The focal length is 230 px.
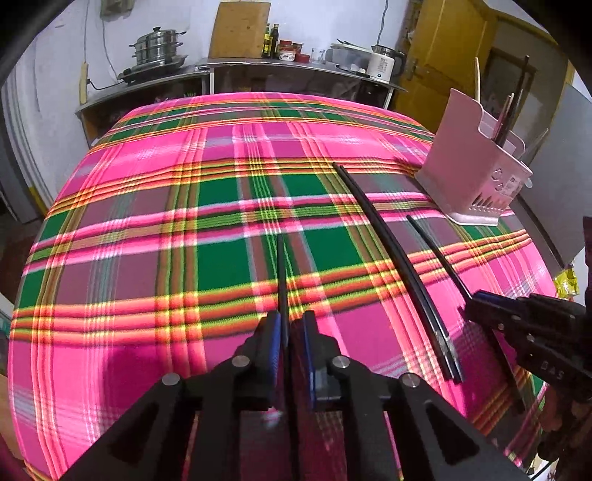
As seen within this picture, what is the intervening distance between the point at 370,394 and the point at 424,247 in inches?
6.37

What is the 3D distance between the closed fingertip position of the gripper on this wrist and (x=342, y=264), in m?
0.05

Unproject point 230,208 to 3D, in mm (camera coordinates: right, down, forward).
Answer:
(-50, -40, 175)

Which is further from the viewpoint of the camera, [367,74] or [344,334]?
[367,74]

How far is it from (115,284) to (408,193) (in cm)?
28.8

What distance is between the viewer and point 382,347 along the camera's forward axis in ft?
0.41

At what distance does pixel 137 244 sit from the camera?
0.14 meters

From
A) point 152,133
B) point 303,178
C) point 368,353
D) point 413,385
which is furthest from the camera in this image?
point 152,133

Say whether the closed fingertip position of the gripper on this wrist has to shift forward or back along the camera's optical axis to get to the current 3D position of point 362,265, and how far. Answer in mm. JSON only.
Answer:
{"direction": "forward", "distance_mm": 30}

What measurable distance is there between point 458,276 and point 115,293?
27.6cm

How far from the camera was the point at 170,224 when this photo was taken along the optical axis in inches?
6.16

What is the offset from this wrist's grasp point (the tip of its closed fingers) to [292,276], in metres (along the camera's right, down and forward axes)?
(-0.001, -0.024, 0.017)

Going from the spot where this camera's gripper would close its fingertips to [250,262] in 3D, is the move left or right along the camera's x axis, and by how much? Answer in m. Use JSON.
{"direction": "left", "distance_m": 0.028}

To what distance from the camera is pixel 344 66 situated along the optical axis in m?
1.02

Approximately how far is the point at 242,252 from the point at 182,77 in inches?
44.65

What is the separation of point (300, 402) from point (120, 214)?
200mm

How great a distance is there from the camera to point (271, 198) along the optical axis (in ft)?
0.61

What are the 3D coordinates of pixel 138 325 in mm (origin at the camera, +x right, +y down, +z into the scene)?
(-94, 40, 110)

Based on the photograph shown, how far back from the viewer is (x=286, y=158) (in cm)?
22.9

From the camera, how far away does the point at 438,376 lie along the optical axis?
11.6 centimetres

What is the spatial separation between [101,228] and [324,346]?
0.20 meters

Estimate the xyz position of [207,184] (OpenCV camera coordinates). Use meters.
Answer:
(-0.078, -0.067, 0.188)

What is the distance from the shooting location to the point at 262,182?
0.656ft

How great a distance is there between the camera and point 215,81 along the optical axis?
0.97 m

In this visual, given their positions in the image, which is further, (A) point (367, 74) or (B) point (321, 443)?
(A) point (367, 74)

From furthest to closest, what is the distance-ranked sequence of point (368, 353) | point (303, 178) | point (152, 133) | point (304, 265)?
point (152, 133) > point (303, 178) > point (304, 265) > point (368, 353)
